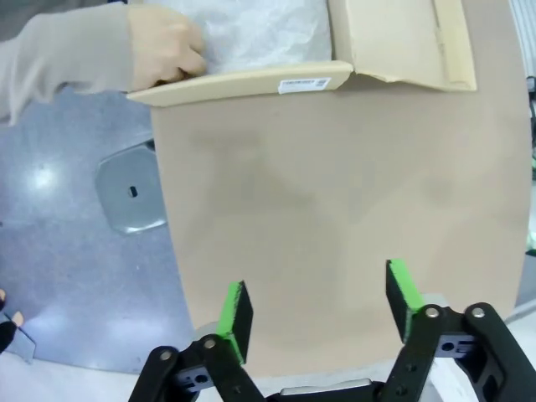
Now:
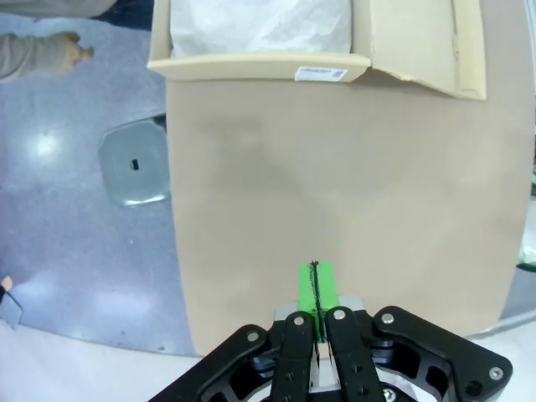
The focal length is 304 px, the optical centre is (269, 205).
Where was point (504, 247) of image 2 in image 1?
[511, 237]
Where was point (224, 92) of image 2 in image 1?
[210, 113]
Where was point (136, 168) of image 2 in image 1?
[134, 195]
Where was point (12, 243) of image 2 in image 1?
[19, 278]
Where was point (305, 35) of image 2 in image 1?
[283, 47]
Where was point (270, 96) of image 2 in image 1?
[256, 112]
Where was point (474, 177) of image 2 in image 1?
[473, 171]
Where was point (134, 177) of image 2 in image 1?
[133, 204]
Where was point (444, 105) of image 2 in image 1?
[434, 101]
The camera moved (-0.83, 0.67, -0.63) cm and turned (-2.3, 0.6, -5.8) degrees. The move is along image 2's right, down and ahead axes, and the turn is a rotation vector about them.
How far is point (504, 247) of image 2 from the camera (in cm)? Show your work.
In image 1: (511, 237)
Lens distortion: too large to triangulate
Depth by eye ≈ 42.9 cm
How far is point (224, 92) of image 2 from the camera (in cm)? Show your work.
In image 1: (210, 113)
Lens distortion: too large to triangulate
Depth by eye ≈ 37.0 cm
